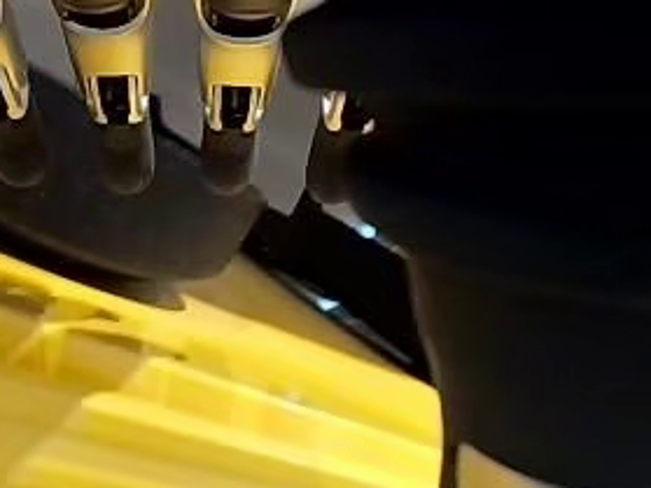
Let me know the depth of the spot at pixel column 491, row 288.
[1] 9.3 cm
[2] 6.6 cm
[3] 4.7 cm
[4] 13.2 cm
[2] 6.6 cm
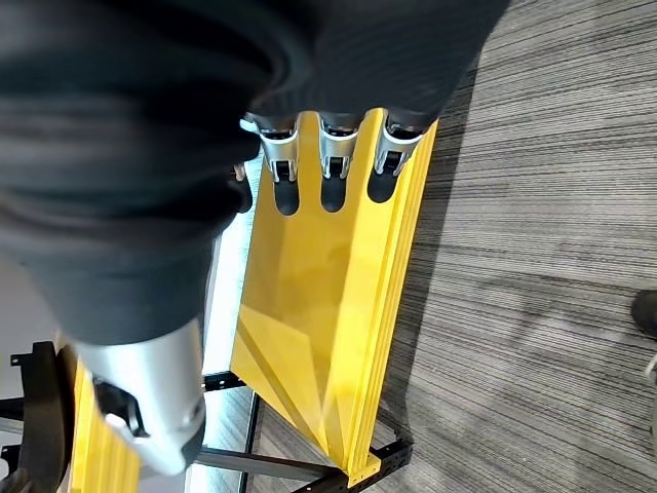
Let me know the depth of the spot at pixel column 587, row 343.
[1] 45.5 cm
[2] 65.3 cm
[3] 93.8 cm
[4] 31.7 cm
[1] 45.5 cm
